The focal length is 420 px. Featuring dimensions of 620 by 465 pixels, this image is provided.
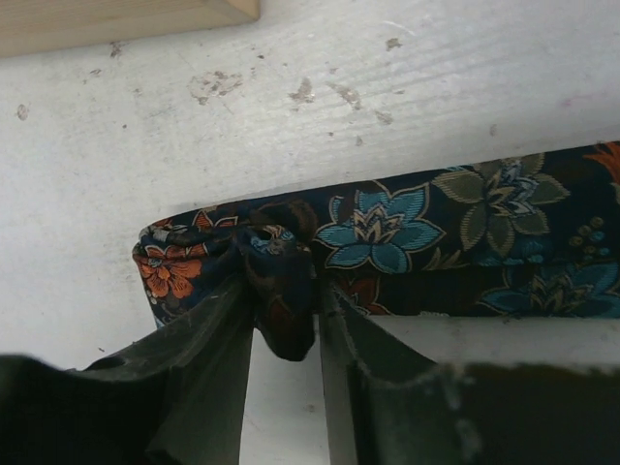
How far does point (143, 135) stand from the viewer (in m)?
0.169

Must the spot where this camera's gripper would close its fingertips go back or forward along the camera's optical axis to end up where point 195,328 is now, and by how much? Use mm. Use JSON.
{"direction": "back", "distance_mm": 56}

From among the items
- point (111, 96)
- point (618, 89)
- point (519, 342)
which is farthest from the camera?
point (111, 96)

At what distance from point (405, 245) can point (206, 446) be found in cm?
8.0

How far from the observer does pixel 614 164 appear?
4.27 inches

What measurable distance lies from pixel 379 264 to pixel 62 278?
15.8cm

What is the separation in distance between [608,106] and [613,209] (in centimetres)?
3.1

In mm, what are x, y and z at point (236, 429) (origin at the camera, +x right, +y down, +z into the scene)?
(-20, 53, 111)

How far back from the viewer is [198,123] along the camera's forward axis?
0.160 metres

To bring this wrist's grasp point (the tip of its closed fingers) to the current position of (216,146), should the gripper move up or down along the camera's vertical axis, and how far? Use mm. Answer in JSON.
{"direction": "up", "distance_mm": 51}

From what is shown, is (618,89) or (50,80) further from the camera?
(50,80)

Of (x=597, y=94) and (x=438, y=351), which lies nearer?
(x=597, y=94)

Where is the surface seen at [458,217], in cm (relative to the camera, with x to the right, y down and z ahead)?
(4.3, -0.4, 12.3)

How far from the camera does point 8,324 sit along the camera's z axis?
0.725 ft

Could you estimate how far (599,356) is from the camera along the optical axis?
5.18 inches

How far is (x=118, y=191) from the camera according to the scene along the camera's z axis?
7.03 inches

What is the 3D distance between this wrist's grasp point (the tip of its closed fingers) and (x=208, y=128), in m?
0.066

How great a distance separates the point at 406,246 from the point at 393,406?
0.306 ft

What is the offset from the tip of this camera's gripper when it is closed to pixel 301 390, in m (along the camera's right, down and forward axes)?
(0.006, 0.046, 0.020)

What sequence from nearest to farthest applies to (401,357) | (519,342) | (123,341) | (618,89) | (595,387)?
1. (595,387)
2. (401,357)
3. (618,89)
4. (519,342)
5. (123,341)

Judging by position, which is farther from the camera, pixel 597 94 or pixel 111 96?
pixel 111 96

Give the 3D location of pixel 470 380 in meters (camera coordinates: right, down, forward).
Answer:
(0.013, 0.012, 0.033)

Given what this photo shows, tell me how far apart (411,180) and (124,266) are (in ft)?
0.434

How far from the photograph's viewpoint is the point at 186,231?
147 mm

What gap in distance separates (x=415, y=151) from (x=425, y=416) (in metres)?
0.115

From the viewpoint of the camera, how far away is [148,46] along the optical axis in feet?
0.525

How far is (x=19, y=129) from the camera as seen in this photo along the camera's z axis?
0.621 feet
